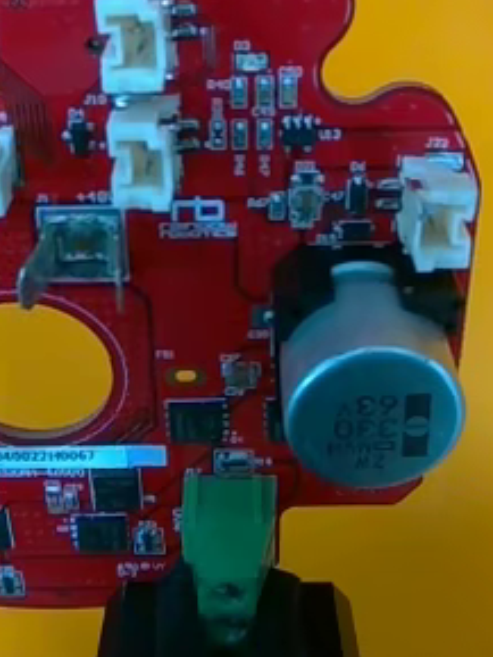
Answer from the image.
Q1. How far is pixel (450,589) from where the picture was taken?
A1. It's roughly 19.5 cm from the lens.

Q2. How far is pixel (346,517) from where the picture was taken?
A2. It's roughly 18.9 cm from the lens.

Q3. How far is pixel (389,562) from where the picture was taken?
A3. It's roughly 19.4 cm from the lens.

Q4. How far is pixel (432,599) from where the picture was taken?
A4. It's roughly 19.7 cm from the lens.

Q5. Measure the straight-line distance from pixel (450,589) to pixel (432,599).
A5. Estimated: 0.4 cm.

